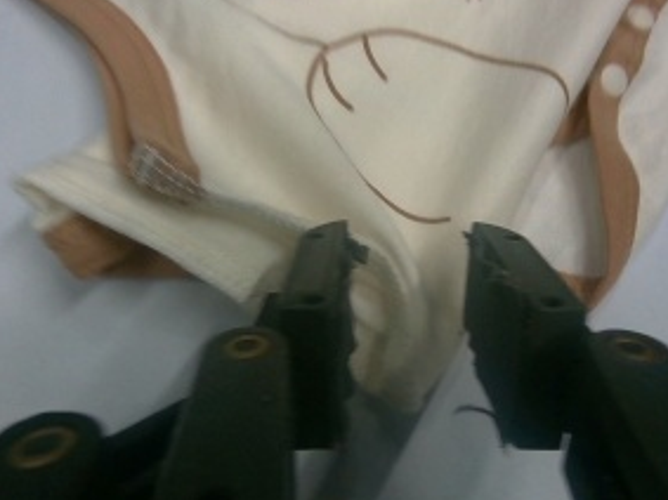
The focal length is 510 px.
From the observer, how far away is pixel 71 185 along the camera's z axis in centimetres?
10.7

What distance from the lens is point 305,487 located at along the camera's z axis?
0.10 metres

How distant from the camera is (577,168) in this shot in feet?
0.43

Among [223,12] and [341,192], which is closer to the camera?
[341,192]

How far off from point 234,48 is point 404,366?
86 mm

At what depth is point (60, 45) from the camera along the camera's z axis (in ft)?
0.44

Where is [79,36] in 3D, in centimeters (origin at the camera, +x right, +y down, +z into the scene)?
(-6.5, -5.5, 13.4)

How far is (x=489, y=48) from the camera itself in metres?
0.14

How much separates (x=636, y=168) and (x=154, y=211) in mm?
121

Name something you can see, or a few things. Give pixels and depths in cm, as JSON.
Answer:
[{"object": "bodysuit", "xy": [381, 310], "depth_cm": 9.7}]

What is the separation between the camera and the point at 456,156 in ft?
0.43

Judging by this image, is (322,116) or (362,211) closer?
(362,211)

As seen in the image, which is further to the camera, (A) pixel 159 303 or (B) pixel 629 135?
(B) pixel 629 135

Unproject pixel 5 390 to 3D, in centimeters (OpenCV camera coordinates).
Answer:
(-6.5, 2.8, 10.5)

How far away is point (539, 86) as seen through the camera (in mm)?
139

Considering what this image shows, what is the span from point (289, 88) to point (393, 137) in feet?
0.10

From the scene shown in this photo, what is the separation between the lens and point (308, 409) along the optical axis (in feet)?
0.25

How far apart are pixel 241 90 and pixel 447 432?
90mm
